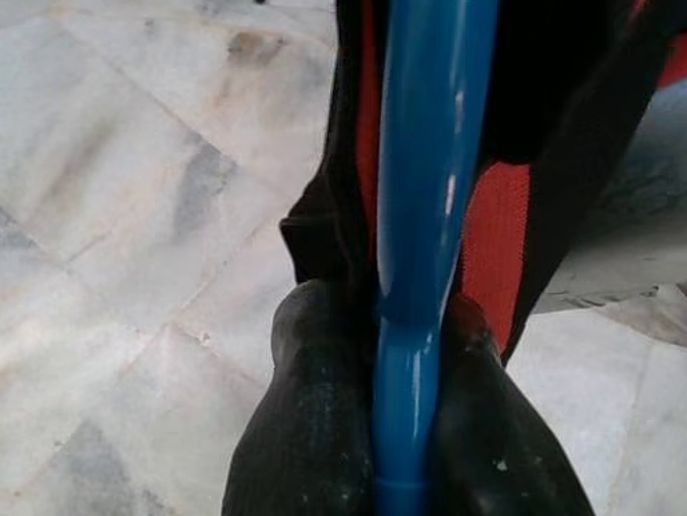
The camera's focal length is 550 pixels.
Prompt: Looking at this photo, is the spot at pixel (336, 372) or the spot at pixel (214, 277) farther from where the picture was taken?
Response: The spot at pixel (214, 277).

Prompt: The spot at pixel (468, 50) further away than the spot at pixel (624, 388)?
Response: No.

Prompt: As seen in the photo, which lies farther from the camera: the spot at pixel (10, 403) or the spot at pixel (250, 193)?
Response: The spot at pixel (250, 193).

